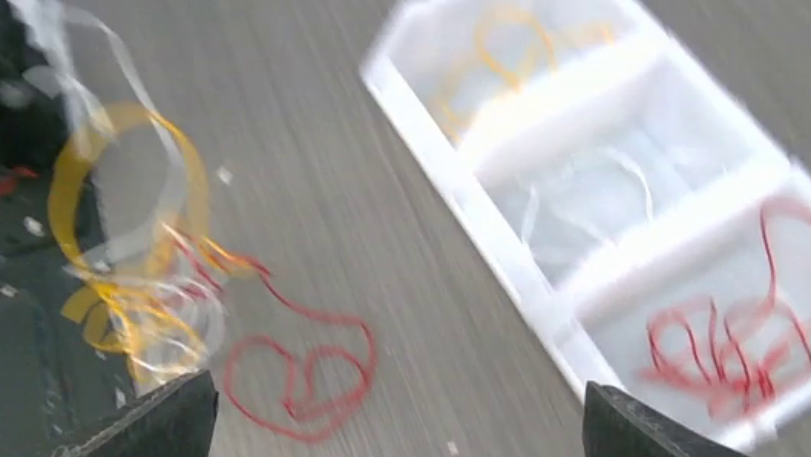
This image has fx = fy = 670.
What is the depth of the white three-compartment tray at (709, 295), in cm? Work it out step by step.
Real size ~ 18.9 cm
Edges: (519, 306), (735, 101)
Size in the image = sqrt((735 - 519)**2 + (306 - 101)**2) = 298 px
Depth = focal length * real size / size in the image = 670 * 18.9 / 298 = 42.5 cm
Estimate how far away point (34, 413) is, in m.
0.46
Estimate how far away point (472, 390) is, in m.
0.44
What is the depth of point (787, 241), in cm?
41.9
